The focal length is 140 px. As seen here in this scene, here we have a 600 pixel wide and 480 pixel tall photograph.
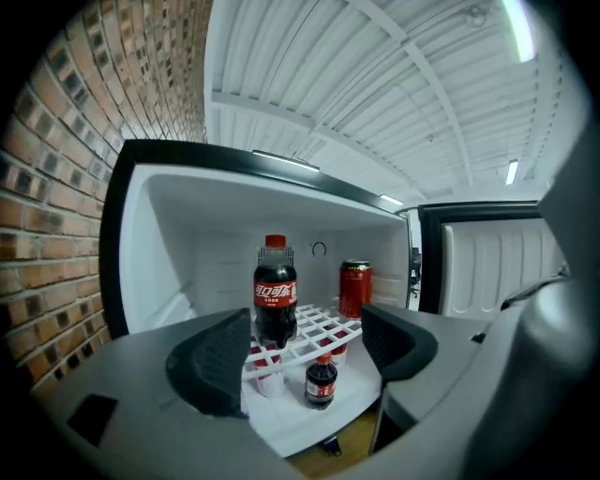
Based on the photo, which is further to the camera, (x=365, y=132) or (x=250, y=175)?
(x=365, y=132)

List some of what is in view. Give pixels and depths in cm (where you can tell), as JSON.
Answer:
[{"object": "smaller cola bottle", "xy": [322, 381]}, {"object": "red can", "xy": [354, 289], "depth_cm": 24.5}]

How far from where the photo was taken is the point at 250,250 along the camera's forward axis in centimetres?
28.9

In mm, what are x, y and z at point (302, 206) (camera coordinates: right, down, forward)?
(0, -35, 152)

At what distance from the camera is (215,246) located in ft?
0.816

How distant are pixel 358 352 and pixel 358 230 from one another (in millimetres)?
312

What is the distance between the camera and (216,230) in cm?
24.4

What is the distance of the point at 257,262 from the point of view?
0.294 metres

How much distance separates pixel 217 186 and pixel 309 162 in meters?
2.751

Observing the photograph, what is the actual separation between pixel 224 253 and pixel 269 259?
131mm

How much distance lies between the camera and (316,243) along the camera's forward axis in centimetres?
37.5

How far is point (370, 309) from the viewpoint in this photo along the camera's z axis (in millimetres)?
70

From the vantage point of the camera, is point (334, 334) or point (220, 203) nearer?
point (220, 203)

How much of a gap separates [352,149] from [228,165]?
2387 millimetres

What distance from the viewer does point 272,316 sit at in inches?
6.55

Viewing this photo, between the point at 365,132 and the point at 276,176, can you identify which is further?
the point at 365,132

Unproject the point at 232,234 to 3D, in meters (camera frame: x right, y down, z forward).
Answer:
(-0.141, -0.008, 0.268)

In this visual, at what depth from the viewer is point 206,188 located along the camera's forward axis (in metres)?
0.096
